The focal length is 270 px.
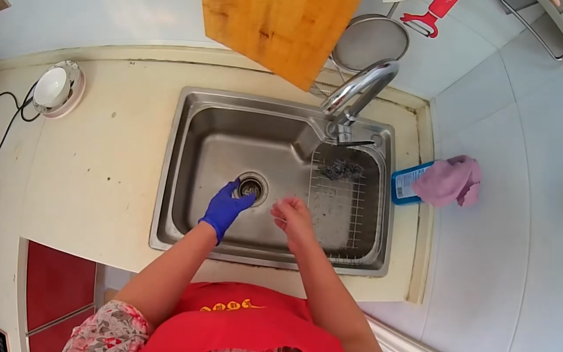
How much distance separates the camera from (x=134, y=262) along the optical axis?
55.6 centimetres

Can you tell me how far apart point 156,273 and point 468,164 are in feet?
2.087

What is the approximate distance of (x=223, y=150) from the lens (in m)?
0.842

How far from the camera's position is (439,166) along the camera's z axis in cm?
55.2

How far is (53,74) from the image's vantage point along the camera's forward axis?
53.3 cm

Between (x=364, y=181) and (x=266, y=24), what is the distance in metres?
0.552

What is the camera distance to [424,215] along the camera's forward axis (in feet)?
2.269

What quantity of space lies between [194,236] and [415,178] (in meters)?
0.521

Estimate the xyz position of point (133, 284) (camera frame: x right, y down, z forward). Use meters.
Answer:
(-0.222, 0.165, 0.341)

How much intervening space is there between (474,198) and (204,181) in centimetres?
75.2

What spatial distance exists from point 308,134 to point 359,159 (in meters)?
0.179

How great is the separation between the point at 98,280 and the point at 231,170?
3.085 ft

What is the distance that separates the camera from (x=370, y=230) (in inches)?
28.25

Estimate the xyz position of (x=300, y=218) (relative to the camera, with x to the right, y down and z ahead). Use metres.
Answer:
(0.038, 0.081, 0.517)

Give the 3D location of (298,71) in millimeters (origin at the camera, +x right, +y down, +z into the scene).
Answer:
(32, -178, 437)

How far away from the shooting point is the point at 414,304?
62.0cm

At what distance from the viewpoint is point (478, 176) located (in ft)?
1.527

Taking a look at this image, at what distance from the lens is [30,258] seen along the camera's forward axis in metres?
1.106
